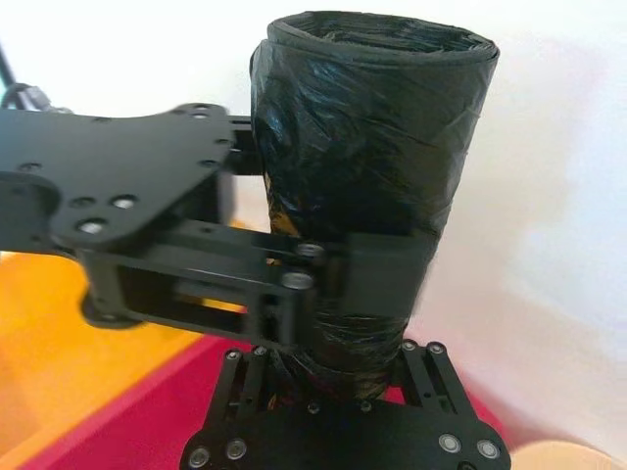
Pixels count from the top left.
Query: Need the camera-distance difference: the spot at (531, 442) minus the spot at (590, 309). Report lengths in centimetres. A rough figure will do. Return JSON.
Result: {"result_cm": 6}
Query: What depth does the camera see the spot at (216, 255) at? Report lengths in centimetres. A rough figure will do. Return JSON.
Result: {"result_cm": 9}
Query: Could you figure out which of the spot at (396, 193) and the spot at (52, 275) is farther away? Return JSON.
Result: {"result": "spot at (52, 275)"}
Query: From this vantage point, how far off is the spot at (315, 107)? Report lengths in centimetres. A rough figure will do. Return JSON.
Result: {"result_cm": 8}
